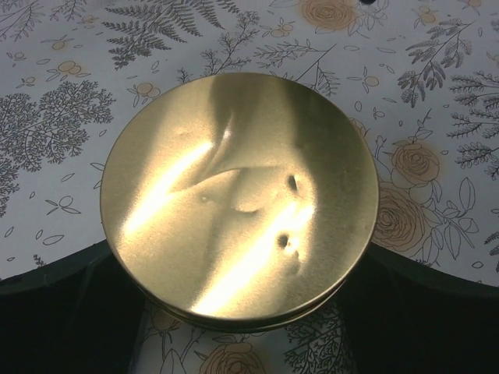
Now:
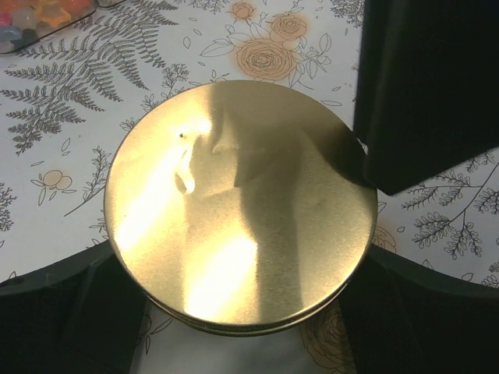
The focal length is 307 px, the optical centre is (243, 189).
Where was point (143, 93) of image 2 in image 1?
[219, 32]
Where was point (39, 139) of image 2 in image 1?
[133, 59]
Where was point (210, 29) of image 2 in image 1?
out of view
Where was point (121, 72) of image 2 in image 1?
[201, 14]
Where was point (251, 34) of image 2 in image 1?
out of view
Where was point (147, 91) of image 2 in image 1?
[223, 30]
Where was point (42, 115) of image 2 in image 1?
[136, 42]
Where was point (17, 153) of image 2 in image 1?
[116, 69]
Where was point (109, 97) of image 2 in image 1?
[191, 32]
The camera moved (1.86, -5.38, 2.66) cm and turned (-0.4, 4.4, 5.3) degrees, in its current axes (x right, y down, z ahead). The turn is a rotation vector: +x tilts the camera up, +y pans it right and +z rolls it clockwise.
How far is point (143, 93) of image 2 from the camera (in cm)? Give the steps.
In image 1: (219, 32)
Lens distortion: small
Corrected for the turn = (219, 32) rotated by (0.4, -4.4, -5.3) degrees = (180, 32)
Parallax in y = 32 - 93 = -61 px
Pixels from centre = 32 - 189 = -157 px
Depth = (focal length * move down - pixels from centre * move ahead) / parallax = (307 * (-5.38) - (-157) * 2.66) / (-61) = (-1651.66 - (-417.62)) / (-61) = -1234.04 / (-61) = 20.2 cm
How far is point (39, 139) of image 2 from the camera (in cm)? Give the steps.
In image 1: (133, 59)
Lens distortion: small
Corrected for the turn = (133, 59) rotated by (0.4, -4.4, -5.3) degrees = (93, 64)
Parallax in y = 64 - 139 = -75 px
Pixels from centre = 64 - 189 = -125 px
Depth = (focal length * move down - pixels from centre * move ahead) / parallax = (307 * (-5.38) - (-125) * 2.66) / (-75) = (-1651.66 - (-332.5)) / (-75) = -1319.16 / (-75) = 17.6 cm
